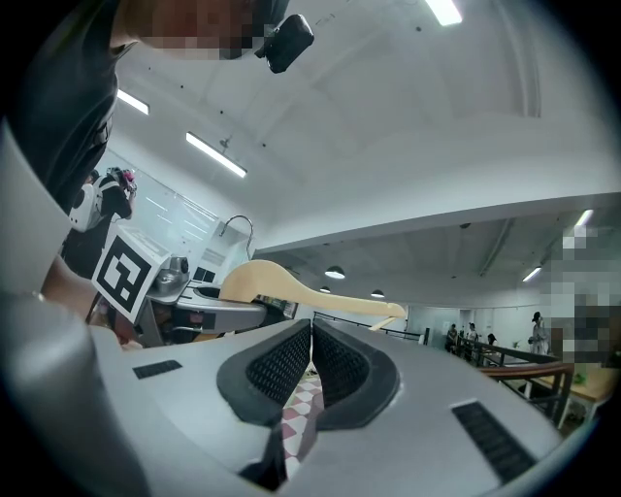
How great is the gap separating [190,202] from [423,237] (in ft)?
18.597

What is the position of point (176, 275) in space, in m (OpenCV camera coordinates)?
(-0.160, 0.032, 0.135)

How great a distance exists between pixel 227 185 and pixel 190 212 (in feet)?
3.836

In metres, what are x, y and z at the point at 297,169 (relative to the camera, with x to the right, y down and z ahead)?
(-0.310, -1.748, 3.007)

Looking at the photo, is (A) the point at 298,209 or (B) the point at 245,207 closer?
(A) the point at 298,209

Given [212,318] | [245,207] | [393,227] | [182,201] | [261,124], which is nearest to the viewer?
[212,318]

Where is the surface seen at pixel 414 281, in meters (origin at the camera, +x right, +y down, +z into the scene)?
(4.220, 1.348, 5.166)

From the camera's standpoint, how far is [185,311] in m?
0.116

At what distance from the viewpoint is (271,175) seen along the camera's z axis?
10.632 ft

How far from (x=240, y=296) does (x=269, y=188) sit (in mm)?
3974

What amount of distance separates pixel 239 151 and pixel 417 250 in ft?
17.873

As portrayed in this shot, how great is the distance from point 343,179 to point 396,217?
1327 mm

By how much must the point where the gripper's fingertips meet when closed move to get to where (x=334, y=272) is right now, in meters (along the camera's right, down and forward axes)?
(0.590, 0.566, 3.554)

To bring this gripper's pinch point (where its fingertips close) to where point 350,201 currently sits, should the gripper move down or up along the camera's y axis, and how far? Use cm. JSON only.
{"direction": "up", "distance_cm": 70.1}

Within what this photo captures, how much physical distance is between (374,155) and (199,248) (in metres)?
3.806

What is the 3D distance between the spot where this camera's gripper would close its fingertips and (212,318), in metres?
0.105

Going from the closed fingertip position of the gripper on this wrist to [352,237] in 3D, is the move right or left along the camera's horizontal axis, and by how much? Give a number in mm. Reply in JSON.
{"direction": "right", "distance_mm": 536}

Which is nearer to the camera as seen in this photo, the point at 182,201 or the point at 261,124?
the point at 261,124

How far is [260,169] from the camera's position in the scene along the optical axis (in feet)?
10.298

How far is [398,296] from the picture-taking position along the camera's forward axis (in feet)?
17.904

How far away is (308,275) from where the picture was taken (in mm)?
7122

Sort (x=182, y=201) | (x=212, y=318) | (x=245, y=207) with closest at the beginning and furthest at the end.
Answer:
1. (x=212, y=318)
2. (x=182, y=201)
3. (x=245, y=207)

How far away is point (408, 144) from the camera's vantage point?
1592 mm

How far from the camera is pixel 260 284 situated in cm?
18.6

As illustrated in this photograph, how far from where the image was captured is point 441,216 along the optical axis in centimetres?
104.1

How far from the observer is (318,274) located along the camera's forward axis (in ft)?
24.509

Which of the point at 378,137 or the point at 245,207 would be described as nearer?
the point at 378,137
